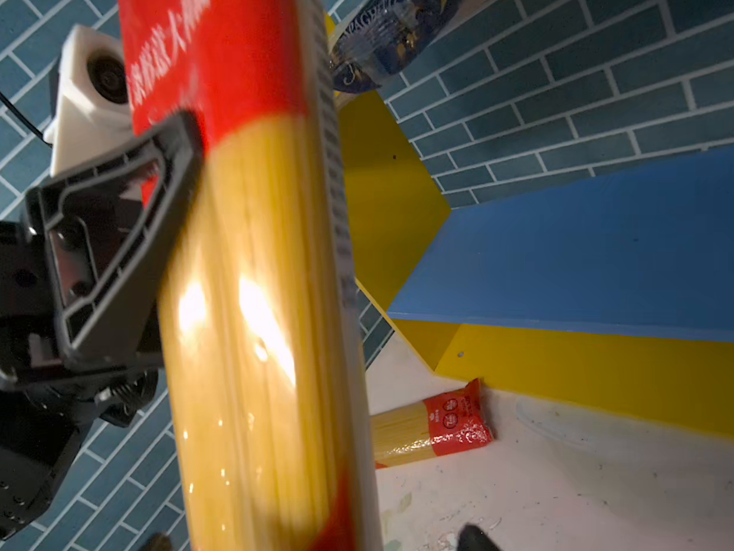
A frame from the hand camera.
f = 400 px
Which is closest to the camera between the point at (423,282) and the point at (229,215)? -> The point at (229,215).
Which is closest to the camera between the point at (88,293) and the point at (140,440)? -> The point at (88,293).
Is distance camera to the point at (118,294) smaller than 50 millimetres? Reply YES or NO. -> NO.
